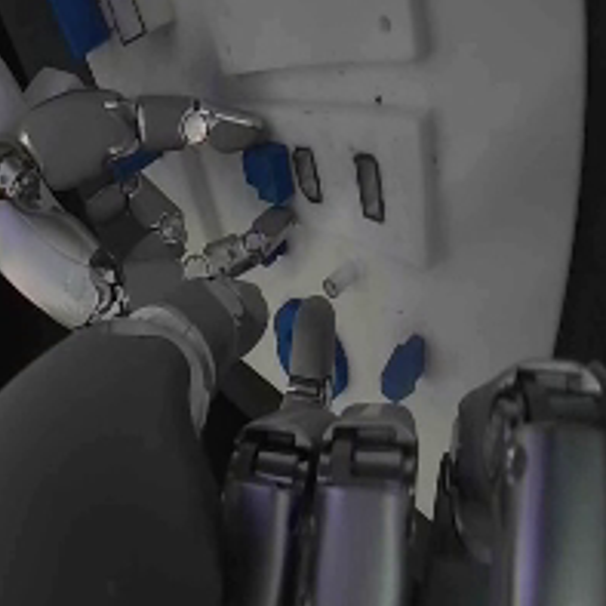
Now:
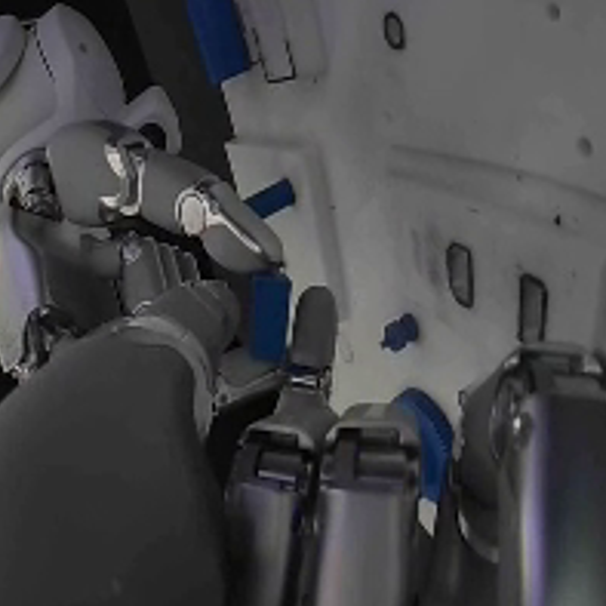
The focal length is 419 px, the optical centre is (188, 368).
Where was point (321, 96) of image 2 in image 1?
[171, 46]
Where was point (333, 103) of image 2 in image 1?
[182, 51]
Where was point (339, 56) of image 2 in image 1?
[182, 7]
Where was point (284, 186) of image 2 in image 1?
hidden
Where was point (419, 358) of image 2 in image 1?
[289, 268]
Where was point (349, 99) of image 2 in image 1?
[195, 44]
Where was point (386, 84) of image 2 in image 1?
[221, 20]
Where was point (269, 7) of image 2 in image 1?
out of view
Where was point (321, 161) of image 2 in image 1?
hidden
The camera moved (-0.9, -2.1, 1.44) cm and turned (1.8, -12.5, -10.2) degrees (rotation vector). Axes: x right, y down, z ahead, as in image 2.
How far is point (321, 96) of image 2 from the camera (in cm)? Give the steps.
Same point in image 1: (171, 46)
Lens distortion: too large to triangulate
Depth ≈ 21.5 cm
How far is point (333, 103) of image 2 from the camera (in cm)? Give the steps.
Same point in image 1: (182, 51)
Lens distortion: too large to triangulate
Depth ≈ 20.6 cm
